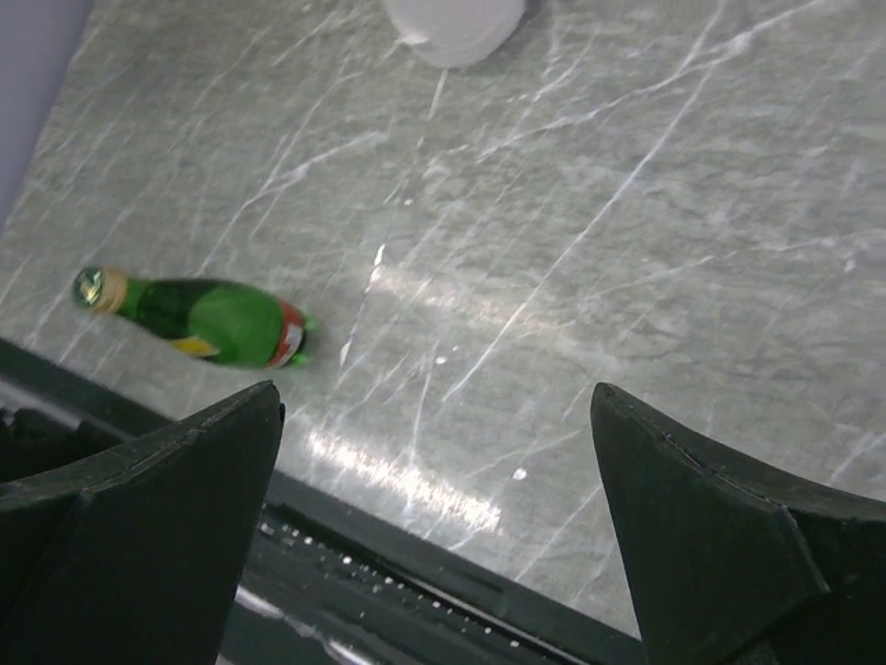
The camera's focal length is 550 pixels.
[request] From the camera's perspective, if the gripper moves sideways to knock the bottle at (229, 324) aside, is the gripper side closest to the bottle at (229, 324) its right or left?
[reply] Left
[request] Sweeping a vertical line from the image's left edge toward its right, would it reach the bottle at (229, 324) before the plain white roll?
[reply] Yes
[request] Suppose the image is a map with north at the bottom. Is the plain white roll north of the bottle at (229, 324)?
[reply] No
